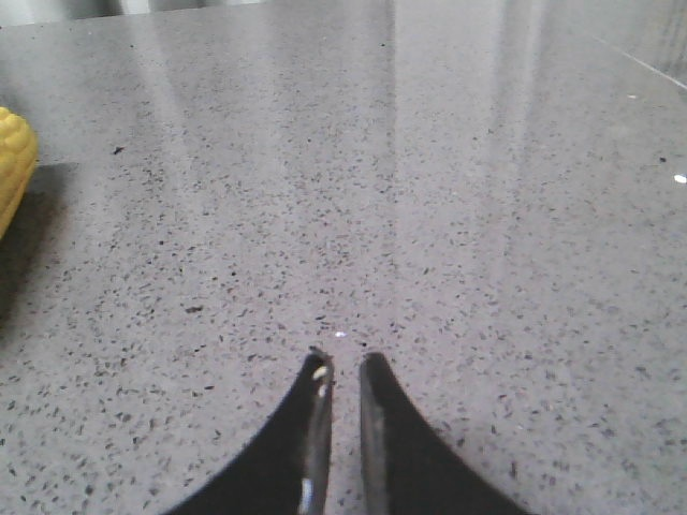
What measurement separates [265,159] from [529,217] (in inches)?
5.58

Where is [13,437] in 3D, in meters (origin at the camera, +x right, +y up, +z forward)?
(-0.098, -0.056, 0.155)

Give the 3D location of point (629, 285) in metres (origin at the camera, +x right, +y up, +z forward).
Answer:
(0.103, -0.014, 0.194)

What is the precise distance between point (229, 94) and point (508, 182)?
0.211m

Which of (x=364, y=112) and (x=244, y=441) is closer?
(x=244, y=441)

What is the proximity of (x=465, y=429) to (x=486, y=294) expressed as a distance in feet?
0.192

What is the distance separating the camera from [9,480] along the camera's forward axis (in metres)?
0.144

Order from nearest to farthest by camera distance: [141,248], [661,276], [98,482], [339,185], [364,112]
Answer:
[98,482], [661,276], [141,248], [339,185], [364,112]

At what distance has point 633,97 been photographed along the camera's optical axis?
0.330 meters

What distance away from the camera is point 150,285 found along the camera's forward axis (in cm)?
20.7

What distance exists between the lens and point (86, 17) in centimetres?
59.6

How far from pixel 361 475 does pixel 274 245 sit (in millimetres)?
110

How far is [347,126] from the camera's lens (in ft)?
1.044

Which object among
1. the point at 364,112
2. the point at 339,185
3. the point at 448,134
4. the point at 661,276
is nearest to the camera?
the point at 661,276

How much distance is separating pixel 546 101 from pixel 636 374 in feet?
0.716

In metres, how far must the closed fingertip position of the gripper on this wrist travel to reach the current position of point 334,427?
0.041

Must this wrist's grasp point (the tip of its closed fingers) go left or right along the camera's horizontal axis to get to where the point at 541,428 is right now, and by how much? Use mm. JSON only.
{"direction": "right", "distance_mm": 54}

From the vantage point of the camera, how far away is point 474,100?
1.116ft

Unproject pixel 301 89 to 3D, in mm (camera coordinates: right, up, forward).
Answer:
(-33, 111, 372)

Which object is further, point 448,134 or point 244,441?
point 448,134

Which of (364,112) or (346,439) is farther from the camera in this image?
(364,112)

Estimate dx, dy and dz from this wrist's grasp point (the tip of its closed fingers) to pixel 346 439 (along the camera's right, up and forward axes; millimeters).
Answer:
(-1, -23, 32)

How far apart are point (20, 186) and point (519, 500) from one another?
0.251 m

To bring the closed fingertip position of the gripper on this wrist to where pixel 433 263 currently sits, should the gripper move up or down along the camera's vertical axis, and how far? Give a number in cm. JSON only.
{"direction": "up", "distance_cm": 2.5}

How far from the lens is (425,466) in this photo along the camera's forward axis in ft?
0.234

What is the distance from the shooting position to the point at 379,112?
1.095 feet

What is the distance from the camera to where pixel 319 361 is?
0.106 metres
